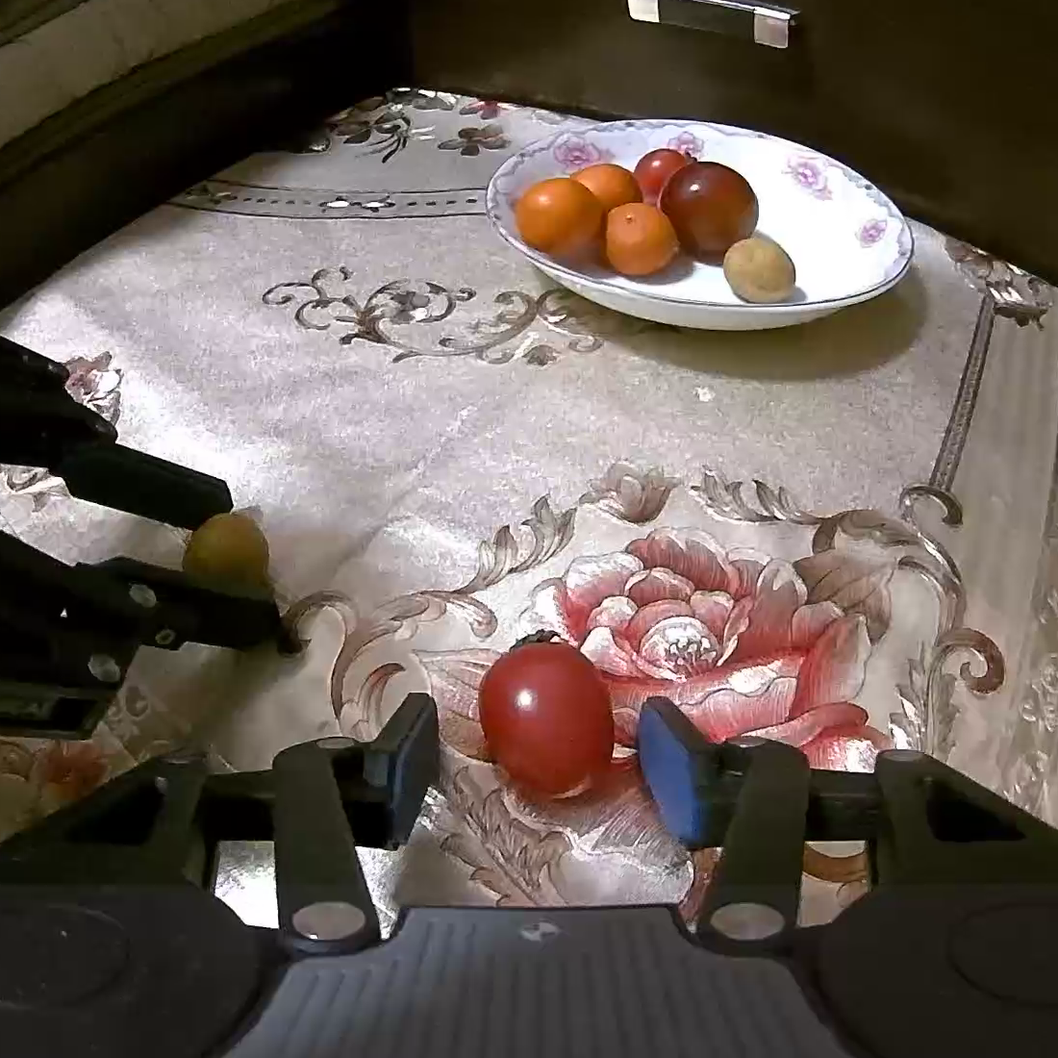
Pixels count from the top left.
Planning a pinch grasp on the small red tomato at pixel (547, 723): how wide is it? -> roughly 2.5 centimetres
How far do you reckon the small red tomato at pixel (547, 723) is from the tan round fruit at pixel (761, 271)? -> roughly 19.7 centimetres
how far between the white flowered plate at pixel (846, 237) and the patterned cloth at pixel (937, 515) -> roughly 15.2 centimetres
